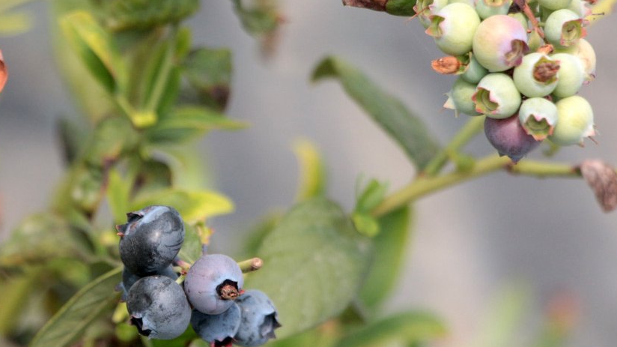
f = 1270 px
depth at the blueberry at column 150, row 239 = 26 cm
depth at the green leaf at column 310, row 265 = 33 cm
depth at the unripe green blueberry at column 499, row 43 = 25 cm
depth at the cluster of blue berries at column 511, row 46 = 26 cm
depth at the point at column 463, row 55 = 27 cm
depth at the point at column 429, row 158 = 36 cm
